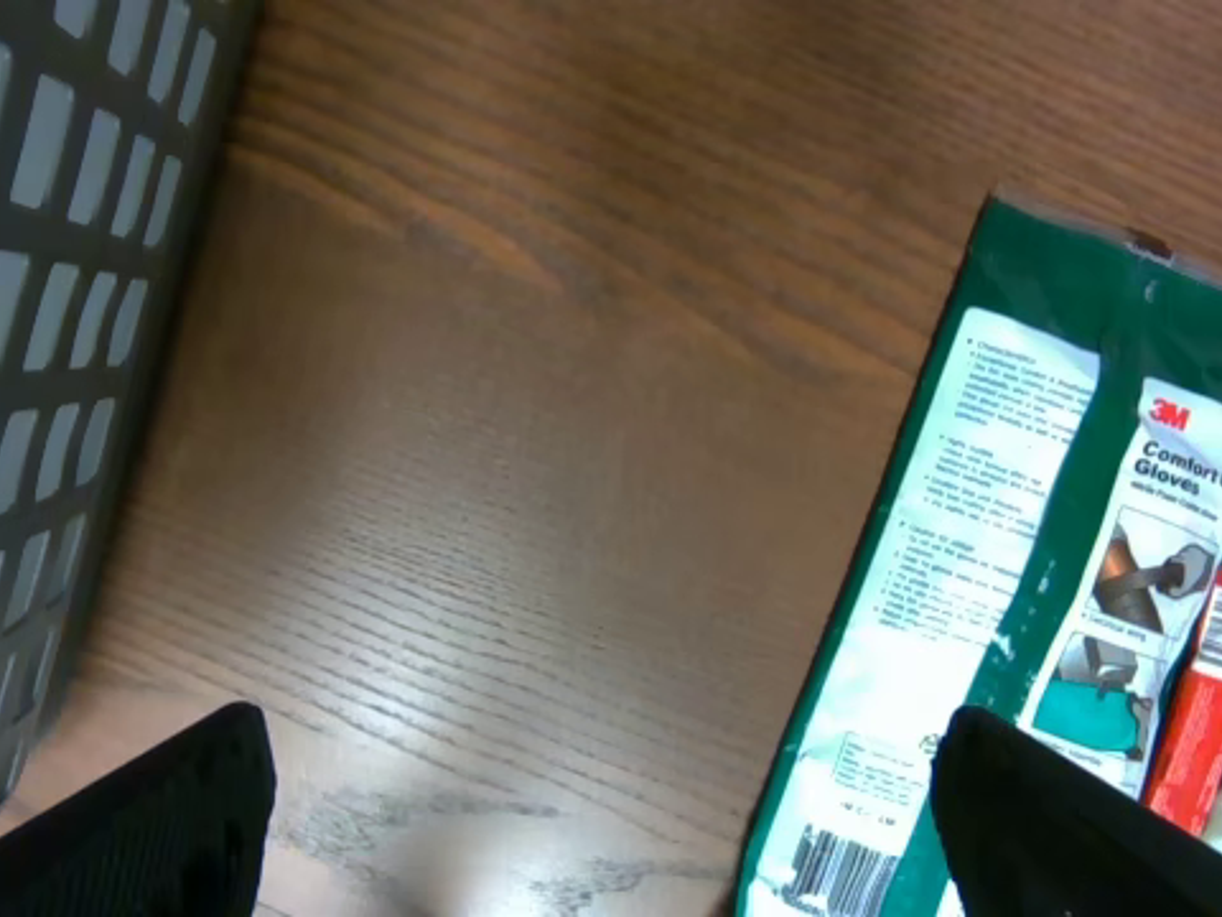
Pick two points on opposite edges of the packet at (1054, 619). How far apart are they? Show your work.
Physical size ≈ 12.0 cm
Edges: (860, 546), (1172, 663)
Size in the image = √((1172 − 860)² + (663 − 546)²) = 333 px
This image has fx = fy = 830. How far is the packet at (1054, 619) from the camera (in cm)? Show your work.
Distance from the camera = focal length × physical size ÷ size in the image = 830 × 12.0 ÷ 333 = 29.9 cm
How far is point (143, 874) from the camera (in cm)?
7.3
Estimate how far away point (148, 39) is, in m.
0.20
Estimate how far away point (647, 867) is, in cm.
31.3
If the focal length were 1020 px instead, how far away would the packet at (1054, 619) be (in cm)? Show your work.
Distance from the camera = focal length × physical size ÷ size in the image = 1020 × 12.0 ÷ 333 = 36.8 cm
